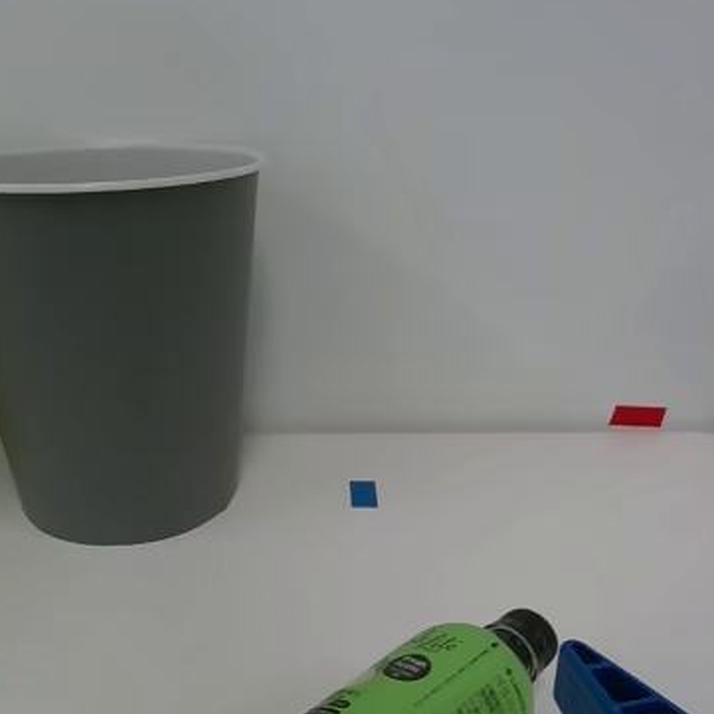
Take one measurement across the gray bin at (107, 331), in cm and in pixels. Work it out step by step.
True span ≈ 28.4 cm
Opposite edges: (89, 149), (89, 542)
Span in the image = 542 - 149 = 393 px
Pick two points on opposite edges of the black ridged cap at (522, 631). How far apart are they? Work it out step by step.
True span ≈ 2.8 cm
Opposite edges: (508, 614), (549, 663)
Span in the image = √((549 - 508)² + (663 - 614)²) = 64 px
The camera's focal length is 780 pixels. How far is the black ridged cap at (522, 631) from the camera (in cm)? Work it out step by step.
Depth = focal length × true span / span in the image = 780 × 2.8 / 64 = 34.1 cm
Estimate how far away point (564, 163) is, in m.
0.566
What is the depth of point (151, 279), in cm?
42.4
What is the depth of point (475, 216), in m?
0.586
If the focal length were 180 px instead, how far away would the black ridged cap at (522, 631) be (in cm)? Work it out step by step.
Depth = focal length × true span / span in the image = 180 × 2.8 / 64 = 7.9 cm
